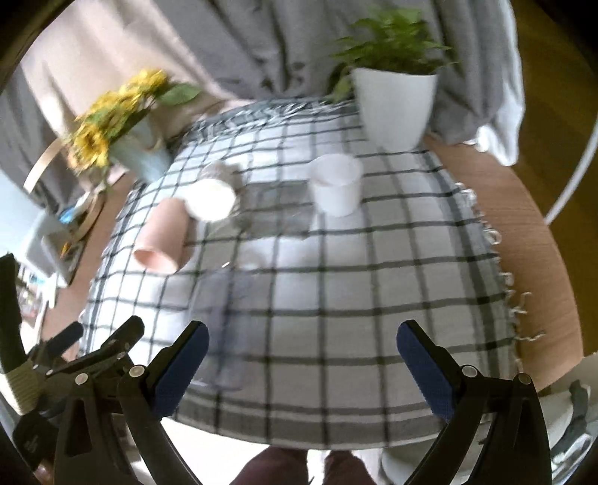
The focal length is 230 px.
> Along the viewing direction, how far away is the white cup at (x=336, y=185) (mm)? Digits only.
252
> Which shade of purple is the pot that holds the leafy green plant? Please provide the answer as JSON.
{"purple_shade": null, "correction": "The pot that holds the leafy green plant is white, not purple."}
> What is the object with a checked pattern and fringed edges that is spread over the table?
It is a tablecloth.
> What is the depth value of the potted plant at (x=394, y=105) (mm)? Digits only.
277
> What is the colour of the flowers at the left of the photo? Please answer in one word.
Yellow
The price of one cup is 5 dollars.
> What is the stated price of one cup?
The stated price of one cup is 5 dollars.
